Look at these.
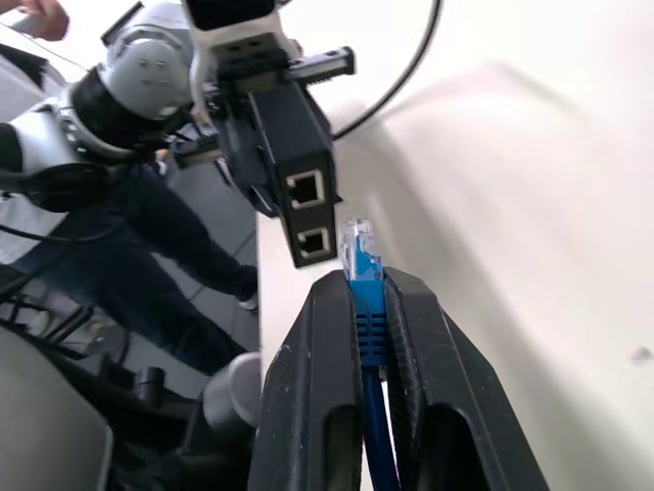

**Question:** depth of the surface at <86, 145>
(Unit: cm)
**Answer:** 27.3 cm

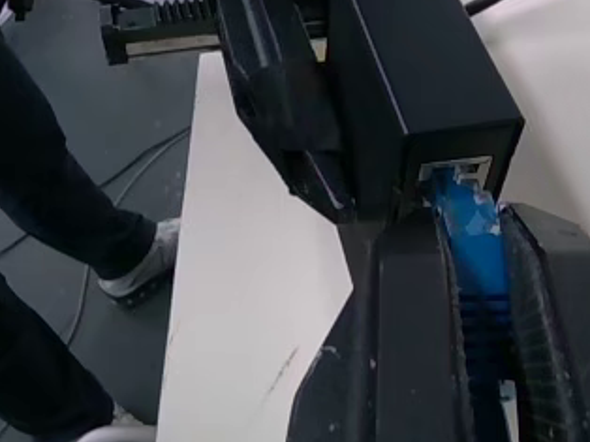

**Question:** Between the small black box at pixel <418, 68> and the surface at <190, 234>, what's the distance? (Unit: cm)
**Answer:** 21.2 cm

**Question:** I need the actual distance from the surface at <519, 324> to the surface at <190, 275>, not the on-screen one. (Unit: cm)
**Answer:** 23.8 cm

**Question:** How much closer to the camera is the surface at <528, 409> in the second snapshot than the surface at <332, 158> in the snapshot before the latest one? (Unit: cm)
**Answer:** 5.4 cm

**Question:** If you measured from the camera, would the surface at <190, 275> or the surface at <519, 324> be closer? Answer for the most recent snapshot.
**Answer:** the surface at <519, 324>

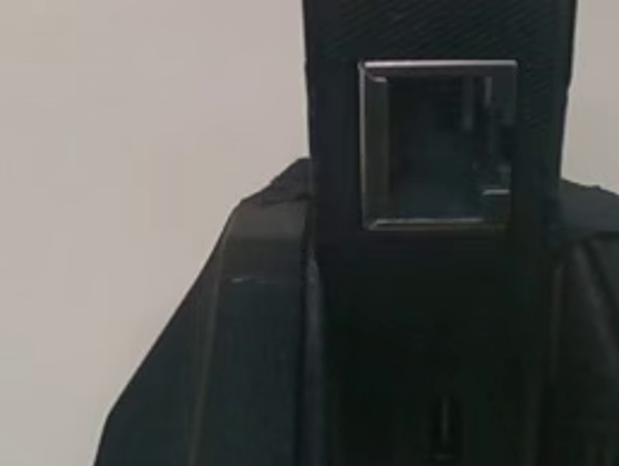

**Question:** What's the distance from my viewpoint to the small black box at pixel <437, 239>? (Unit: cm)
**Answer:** 7.6 cm

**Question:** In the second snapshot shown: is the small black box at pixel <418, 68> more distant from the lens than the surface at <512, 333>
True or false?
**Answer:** true

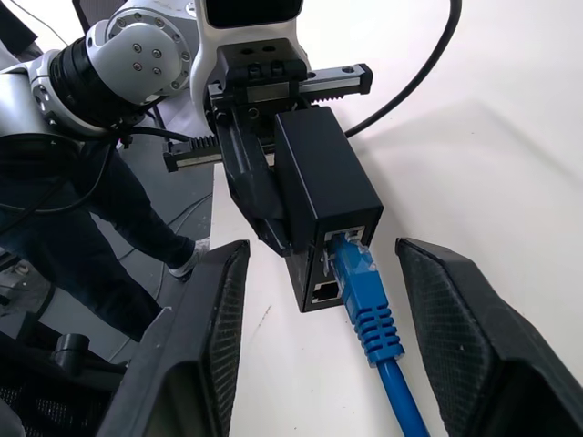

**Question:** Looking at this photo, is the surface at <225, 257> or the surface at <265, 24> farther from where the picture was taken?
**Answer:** the surface at <265, 24>

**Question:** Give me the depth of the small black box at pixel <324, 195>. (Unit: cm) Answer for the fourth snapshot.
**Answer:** 10.2 cm

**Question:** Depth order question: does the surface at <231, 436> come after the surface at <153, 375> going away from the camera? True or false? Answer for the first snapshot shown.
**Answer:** false

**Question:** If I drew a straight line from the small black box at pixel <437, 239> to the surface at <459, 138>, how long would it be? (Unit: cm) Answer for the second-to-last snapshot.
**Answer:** 0.8 cm

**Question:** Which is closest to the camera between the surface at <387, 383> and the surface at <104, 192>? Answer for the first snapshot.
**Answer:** the surface at <387, 383>

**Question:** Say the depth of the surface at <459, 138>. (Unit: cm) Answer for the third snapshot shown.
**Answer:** 7.3 cm

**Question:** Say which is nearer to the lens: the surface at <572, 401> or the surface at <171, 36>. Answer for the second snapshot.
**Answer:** the surface at <572, 401>

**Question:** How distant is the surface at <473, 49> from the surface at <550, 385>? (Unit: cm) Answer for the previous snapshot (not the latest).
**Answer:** 2.9 cm

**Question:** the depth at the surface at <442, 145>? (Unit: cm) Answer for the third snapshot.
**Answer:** 7.3 cm

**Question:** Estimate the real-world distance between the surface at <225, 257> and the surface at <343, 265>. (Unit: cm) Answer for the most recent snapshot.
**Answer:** 3.3 cm

